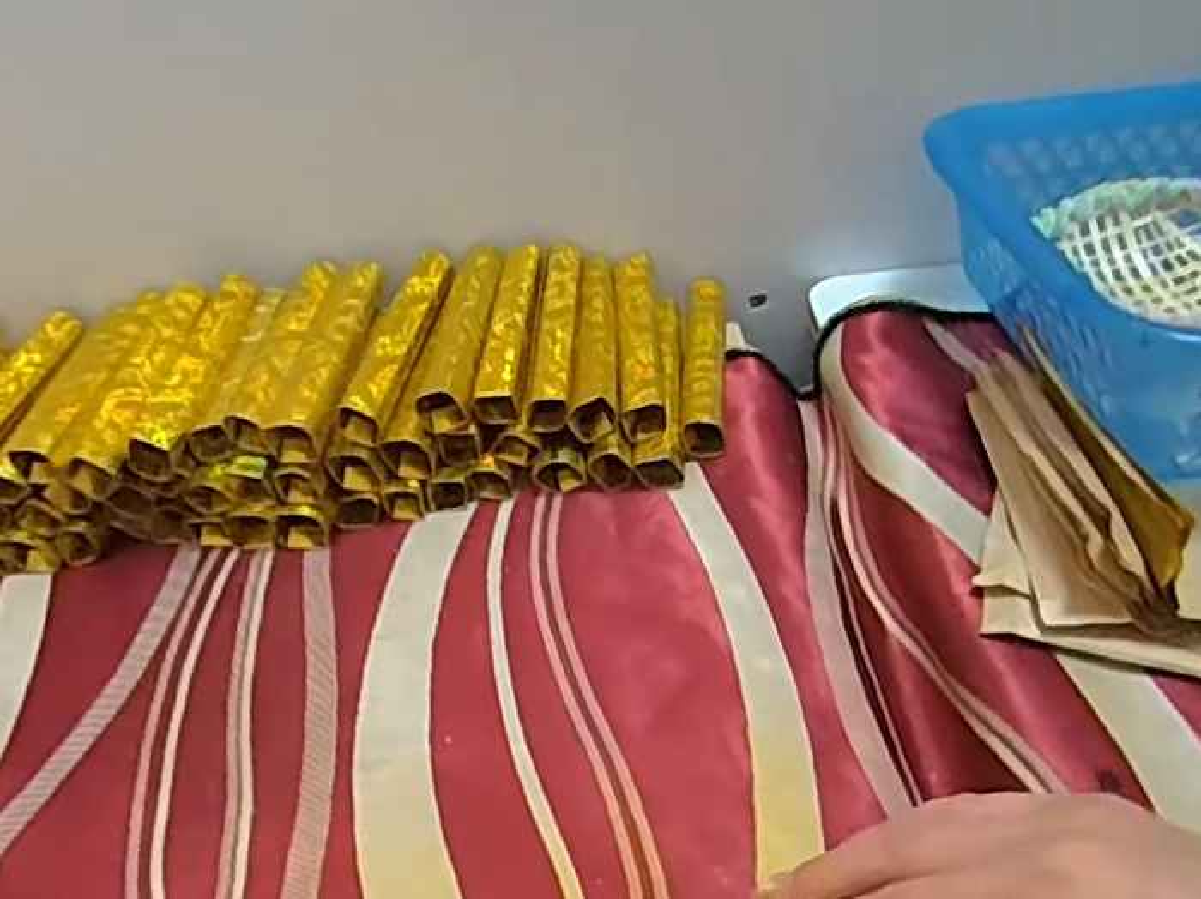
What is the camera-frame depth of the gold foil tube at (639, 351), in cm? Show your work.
Opposite edges: (636, 254), (643, 442)
Physical size across the view ≈ 9.1 cm
Apparent size = √((643 − 636)² + (442 − 254)²) = 188 px
Focal length ≈ 1020 px
Distance = focal length × physical size ÷ apparent size = 1020 × 9.1 ÷ 188 = 49.4 cm
